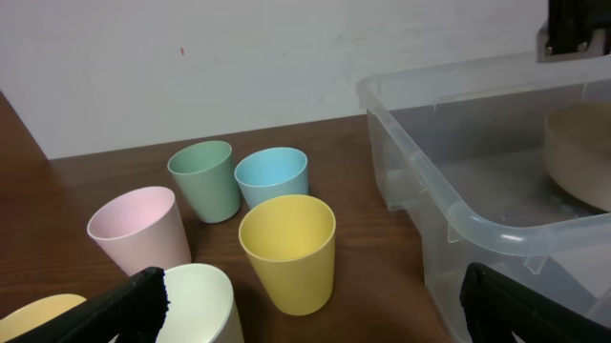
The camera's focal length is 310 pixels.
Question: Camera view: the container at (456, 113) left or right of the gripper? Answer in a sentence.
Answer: With the gripper as reference, the container sits to the right.

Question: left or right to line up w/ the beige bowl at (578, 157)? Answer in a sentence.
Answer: The lateral correction needed for the beige bowl at (578, 157) is to the right.

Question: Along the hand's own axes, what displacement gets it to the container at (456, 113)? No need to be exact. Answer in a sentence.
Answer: In the end effector's own frame, reaching the container at (456, 113) takes a move of 184 mm to the right, 31 mm down and 305 mm forward.

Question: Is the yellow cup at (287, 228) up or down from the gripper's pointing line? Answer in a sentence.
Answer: In gripper coordinates, pointing straight at the yellow cup at (287, 228) requires the gripper to move down.

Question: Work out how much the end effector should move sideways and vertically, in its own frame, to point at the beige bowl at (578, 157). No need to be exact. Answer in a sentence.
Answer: To center the beige bowl at (578, 157) on the tool axis, the gripper moves 271 mm to the right and 50 mm down.

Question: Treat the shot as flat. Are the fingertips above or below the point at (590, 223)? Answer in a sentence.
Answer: The fingertips appear below the point at (590, 223) in the shot.

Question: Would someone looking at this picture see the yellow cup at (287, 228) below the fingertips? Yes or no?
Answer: No.

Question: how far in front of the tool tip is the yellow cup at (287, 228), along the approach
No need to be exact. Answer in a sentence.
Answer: The forward offset of the yellow cup at (287, 228) from the gripper's fingertips along the gripper's axis is 162 mm.

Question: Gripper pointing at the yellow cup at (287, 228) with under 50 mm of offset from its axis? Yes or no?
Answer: no

